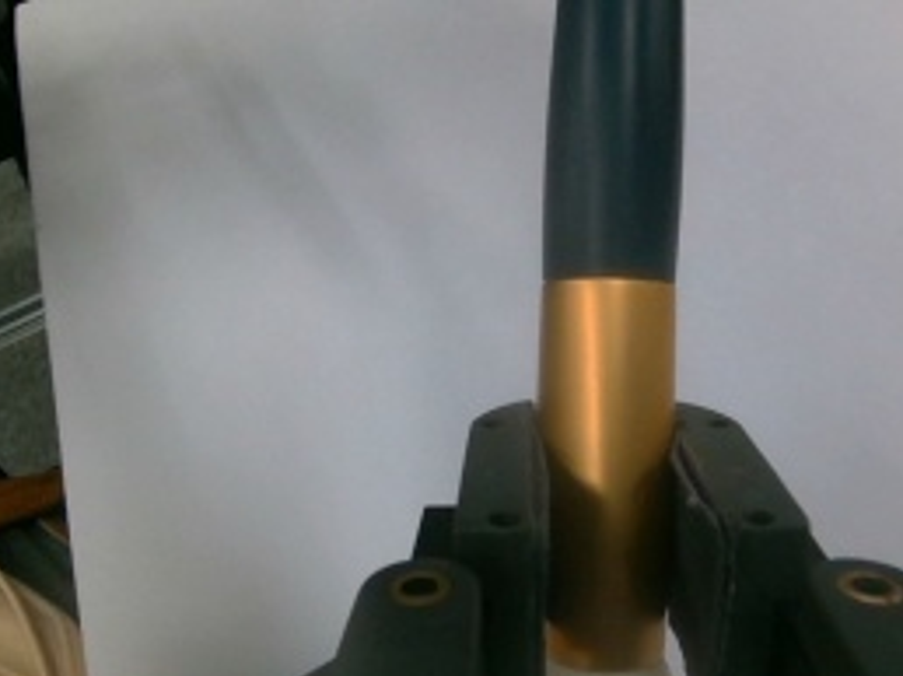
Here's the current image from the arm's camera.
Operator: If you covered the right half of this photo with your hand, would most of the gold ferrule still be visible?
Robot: No
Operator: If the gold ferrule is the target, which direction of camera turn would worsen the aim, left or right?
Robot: Left
